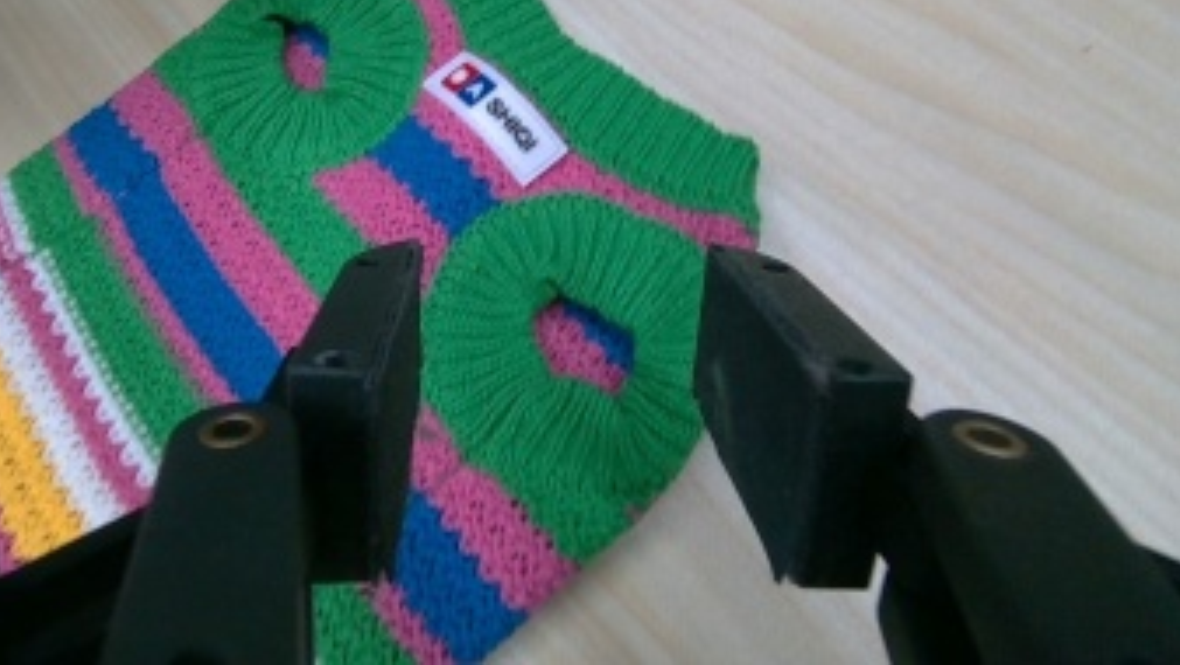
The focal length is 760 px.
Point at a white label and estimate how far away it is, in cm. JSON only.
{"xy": [467, 85], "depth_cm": 18.4}
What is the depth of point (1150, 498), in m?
0.142
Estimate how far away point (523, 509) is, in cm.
14.8
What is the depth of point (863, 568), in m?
0.073
